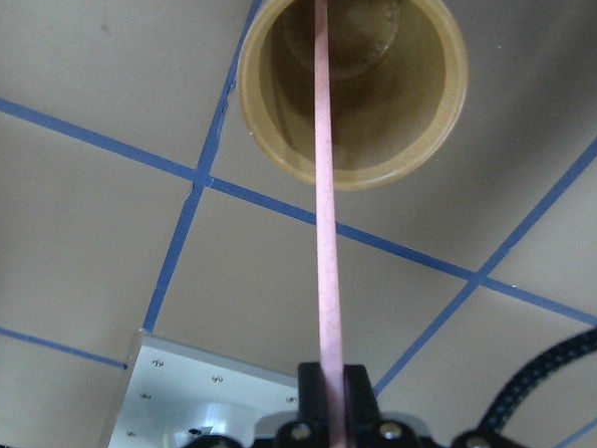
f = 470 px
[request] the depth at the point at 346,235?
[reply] 14.2 inches.
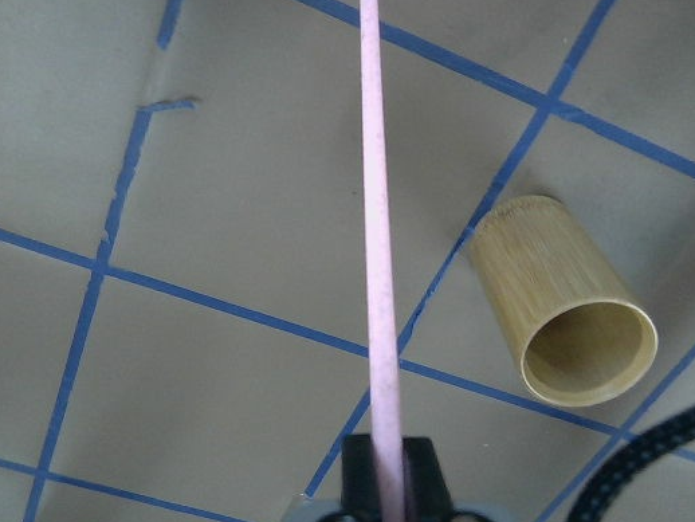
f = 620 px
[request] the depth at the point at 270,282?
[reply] 18.9 inches.
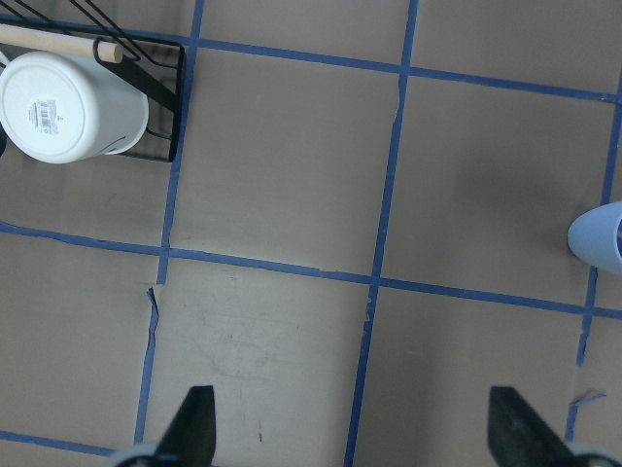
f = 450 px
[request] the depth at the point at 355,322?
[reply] 19.9 inches.
